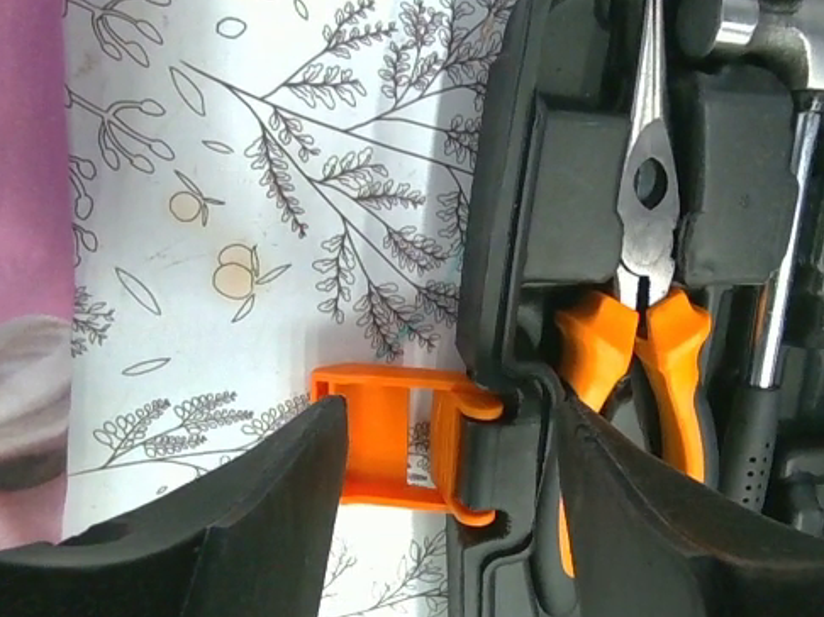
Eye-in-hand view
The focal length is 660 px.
Nudging the handle @ (753, 422) so it sits nearer the image's vertical centre line means moving it which way, right or left? Return JSON. Answer: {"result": "left"}
If this photo were cut into a left photo and a right photo, which one, left or right, would the hammer @ (812, 31) mostly fit into? Return JSON. Answer: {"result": "right"}
Pushing the handle @ (753, 422) from its right side in the image, would it travel toward the edge or the middle of the photo? Return JSON. Answer: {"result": "the middle"}
Sweeping a ruler's edge top-to-bottom across the picture, which object does it meet first, the hammer @ (812, 31) or the handle @ (753, 422)? Return JSON. Answer: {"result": "the hammer"}
